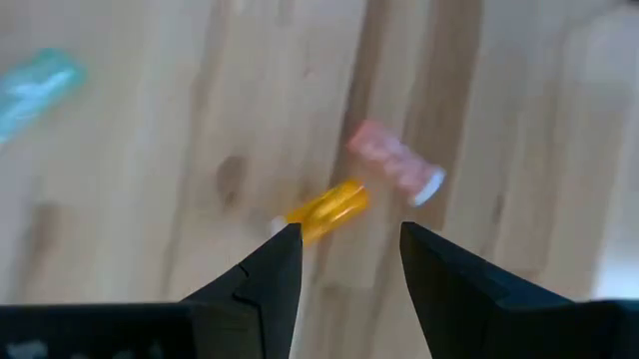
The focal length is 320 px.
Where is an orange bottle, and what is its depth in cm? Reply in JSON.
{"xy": [324, 208], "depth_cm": 20.6}
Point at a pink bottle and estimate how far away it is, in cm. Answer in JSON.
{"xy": [393, 164], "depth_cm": 22.4}
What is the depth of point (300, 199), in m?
0.22
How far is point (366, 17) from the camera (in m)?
0.22
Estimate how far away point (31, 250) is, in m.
0.20
